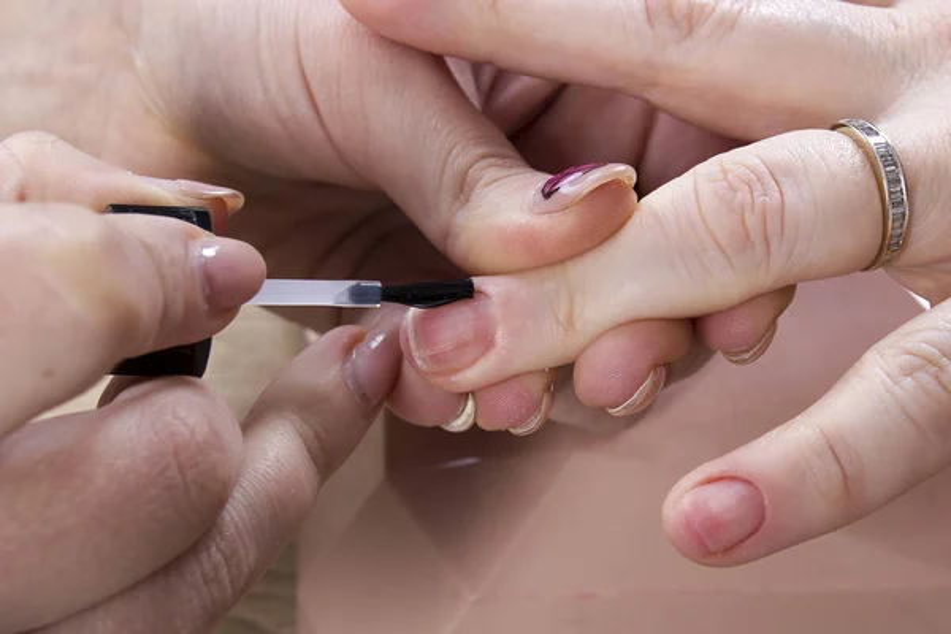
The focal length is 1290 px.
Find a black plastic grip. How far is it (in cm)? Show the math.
Pixel: (176, 354)
Edges: (168, 206), (168, 374)
Span in the image = 374 - 206 = 168 px
Actual span ≈ 2.1 cm
Distance from the camera = focal length * actual span / span in the image = 1290 * 2.1 / 168 = 16.1 cm
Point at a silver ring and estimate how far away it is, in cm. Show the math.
Pixel: (885, 186)
Edges: (866, 121), (897, 254)
Span in the image = sqrt((897 - 866)^2 + (254 - 121)^2) = 137 px
Actual span ≈ 1.9 cm
Distance from the camera = focal length * actual span / span in the image = 1290 * 1.9 / 137 = 17.9 cm
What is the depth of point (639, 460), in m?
0.214
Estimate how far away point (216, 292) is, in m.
0.146
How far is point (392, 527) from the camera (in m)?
0.219
